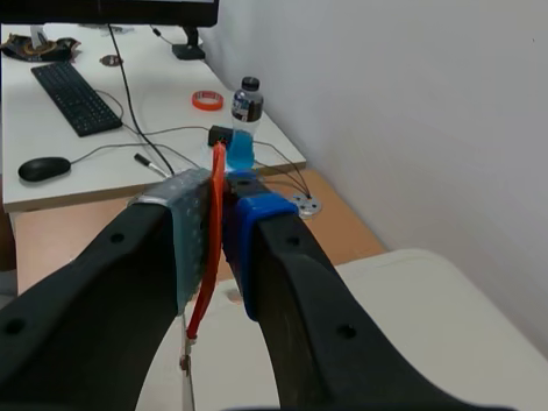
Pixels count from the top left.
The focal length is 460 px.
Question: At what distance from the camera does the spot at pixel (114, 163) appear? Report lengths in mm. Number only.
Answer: 1022

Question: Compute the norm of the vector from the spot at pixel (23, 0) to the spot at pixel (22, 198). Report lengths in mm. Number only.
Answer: 581

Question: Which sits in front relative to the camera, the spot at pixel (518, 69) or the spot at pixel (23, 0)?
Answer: spot at pixel (518, 69)

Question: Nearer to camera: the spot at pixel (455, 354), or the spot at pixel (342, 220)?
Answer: spot at pixel (455, 354)

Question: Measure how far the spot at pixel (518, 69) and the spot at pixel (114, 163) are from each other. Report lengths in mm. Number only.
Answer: 812

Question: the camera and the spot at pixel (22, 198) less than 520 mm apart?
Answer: nope

